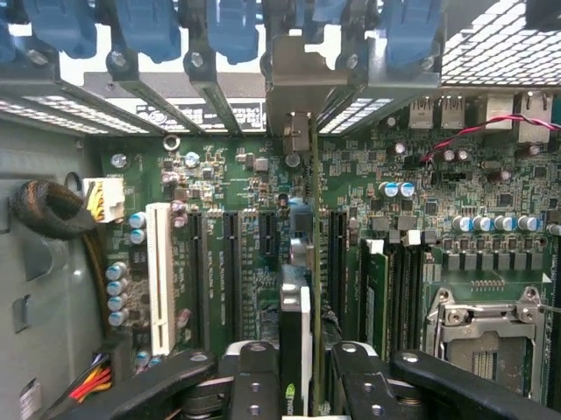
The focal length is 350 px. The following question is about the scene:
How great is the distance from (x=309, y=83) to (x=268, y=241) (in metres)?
0.119

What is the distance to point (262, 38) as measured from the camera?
8.8 cm

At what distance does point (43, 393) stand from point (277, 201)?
14.8 centimetres

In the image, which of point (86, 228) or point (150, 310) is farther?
point (150, 310)

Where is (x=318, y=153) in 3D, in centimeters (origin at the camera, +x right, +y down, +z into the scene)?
(2.3, -3.5, 20.2)

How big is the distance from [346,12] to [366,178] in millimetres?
127

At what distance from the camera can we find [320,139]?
0.660 ft

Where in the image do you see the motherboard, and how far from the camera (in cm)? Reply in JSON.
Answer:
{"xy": [455, 262], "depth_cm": 20.4}

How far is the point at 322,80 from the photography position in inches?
3.65

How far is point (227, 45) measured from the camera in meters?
0.082

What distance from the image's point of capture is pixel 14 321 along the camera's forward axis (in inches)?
5.53

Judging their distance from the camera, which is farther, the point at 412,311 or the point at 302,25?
the point at 412,311

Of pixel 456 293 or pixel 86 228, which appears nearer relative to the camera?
pixel 86 228

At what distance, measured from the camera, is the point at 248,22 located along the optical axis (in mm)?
79

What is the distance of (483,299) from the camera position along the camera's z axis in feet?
0.698

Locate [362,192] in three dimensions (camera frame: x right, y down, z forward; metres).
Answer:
(0.049, -0.013, 0.205)

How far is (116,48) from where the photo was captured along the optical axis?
8.7 centimetres

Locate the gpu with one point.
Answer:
(296, 349)
